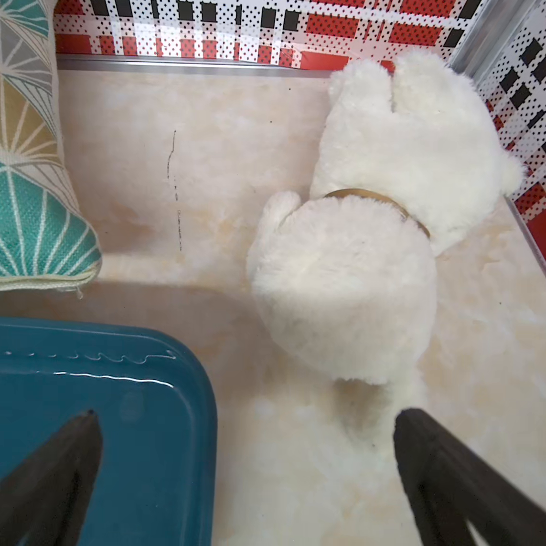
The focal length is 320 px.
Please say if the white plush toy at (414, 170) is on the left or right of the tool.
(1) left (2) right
(2) right
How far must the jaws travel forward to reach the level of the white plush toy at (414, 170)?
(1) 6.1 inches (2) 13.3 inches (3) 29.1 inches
(1) 6.1 inches
